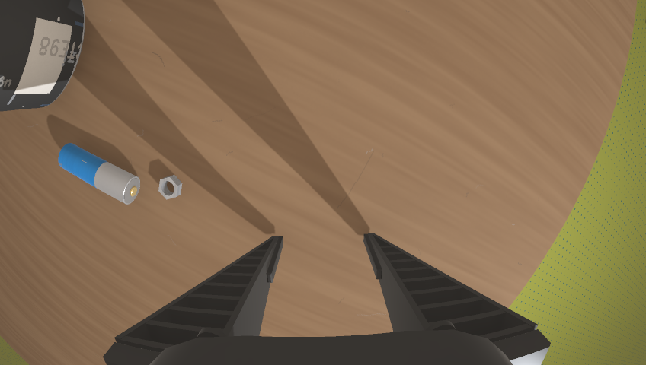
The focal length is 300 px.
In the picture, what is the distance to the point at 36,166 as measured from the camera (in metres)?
0.126

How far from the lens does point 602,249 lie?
0.845 m

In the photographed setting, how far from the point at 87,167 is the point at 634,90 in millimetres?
1530

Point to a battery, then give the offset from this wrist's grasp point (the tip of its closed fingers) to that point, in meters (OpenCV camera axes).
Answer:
[100, 173], offset (-0.105, -0.029, -0.017)

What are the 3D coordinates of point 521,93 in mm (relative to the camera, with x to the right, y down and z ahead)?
(93, -42, 114)

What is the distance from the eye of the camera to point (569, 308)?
0.913m

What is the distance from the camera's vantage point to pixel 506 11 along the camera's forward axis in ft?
0.344

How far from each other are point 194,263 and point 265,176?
60mm

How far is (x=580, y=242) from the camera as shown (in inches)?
32.93

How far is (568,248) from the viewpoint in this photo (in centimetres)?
84.2

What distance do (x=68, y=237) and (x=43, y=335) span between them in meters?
0.156

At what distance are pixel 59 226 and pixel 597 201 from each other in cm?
138.6

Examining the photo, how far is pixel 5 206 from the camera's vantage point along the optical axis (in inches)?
5.28

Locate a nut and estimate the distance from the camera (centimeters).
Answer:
(164, 188), 12.5 centimeters

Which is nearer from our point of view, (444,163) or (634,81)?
(444,163)

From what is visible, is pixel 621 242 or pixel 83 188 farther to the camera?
pixel 621 242

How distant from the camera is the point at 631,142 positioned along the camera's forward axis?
737mm

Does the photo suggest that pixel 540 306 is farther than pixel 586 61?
Yes

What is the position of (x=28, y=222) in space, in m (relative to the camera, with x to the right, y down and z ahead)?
(-0.208, 0.028, 0.136)
